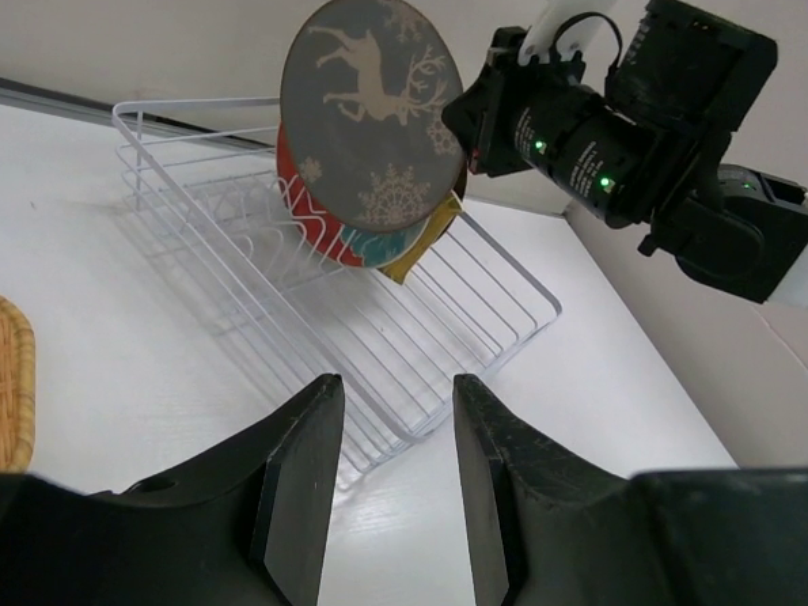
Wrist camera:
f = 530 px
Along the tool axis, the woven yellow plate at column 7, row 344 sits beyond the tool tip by 6 inches.
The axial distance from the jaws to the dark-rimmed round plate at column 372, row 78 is 16 inches.
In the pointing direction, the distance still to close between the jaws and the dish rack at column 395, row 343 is 11 inches.
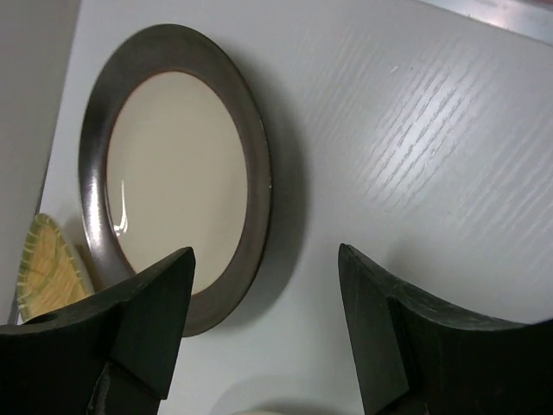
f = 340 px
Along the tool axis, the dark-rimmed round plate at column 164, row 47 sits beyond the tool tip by 7 inches.
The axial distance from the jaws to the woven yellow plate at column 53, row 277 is 4 inches.
